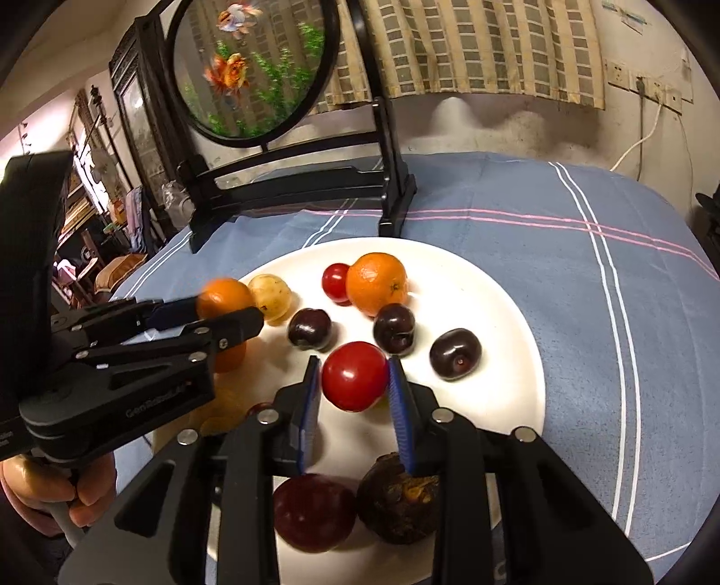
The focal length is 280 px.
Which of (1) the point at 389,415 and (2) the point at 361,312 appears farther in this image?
(2) the point at 361,312

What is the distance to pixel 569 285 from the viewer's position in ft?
0.559

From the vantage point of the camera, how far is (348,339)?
198 mm

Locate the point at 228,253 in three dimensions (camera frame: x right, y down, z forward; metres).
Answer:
(-0.176, -0.057, 0.351)

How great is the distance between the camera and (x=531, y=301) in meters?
0.175

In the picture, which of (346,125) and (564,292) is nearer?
(564,292)

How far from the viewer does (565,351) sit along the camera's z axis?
13.9 centimetres

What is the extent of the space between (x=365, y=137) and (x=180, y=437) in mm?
306

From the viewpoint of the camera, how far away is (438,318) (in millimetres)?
185

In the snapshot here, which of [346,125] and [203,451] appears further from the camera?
[346,125]

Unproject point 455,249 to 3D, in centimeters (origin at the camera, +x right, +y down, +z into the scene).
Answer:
(9.0, -4.1, 23.9)

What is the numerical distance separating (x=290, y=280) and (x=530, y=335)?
0.643ft

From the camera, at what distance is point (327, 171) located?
1.064ft

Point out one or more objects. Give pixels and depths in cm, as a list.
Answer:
- pale yellow fruit (270, 297): 21.0 cm
- black-framed round fish tank (257, 68): 23.7 cm
- red cherry tomato (354, 376): 10.9 cm
- wrinkled brown fruit (398, 497): 9.1 cm
- dark red plum (313, 513): 8.4 cm

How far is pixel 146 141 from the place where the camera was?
106.6 centimetres

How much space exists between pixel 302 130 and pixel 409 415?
1.164 meters

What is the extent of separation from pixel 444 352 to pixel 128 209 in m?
2.162

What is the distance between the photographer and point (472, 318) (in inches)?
6.64
